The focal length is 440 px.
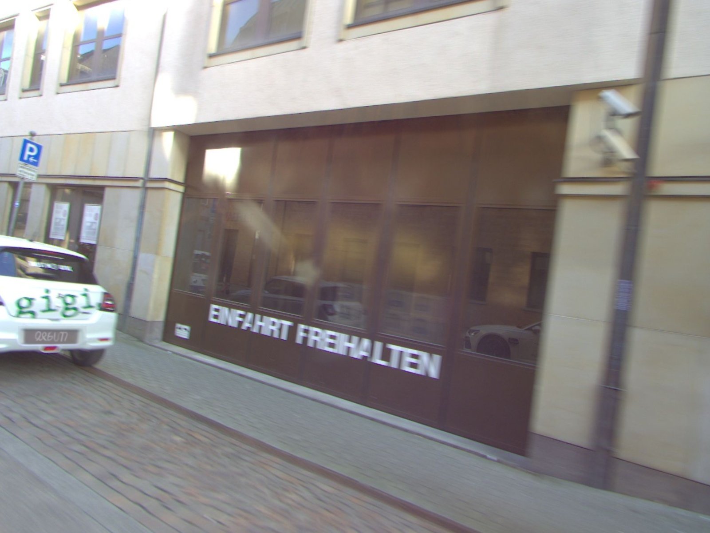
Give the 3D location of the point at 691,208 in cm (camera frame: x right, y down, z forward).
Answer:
(325, -53, 424)

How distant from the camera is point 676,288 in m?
4.22

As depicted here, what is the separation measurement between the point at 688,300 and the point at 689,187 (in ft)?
3.42

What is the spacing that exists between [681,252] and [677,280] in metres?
0.26

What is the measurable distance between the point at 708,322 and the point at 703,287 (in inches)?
12.4

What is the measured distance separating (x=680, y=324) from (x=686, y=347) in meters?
0.21

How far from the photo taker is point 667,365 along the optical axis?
13.8ft

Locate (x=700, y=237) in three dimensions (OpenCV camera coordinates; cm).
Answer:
(331, -26, 419)

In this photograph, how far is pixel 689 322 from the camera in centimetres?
416

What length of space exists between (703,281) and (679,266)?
0.75 feet

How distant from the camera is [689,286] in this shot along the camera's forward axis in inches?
165

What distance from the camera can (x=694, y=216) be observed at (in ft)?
13.9

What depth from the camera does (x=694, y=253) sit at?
4.18m

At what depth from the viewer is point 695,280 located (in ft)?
13.6

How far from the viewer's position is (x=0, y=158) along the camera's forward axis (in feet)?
38.9

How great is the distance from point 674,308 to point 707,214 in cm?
91

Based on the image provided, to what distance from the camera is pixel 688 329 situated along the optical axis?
163 inches

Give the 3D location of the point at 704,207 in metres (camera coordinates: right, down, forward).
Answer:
(3.33, -0.54, 4.18)
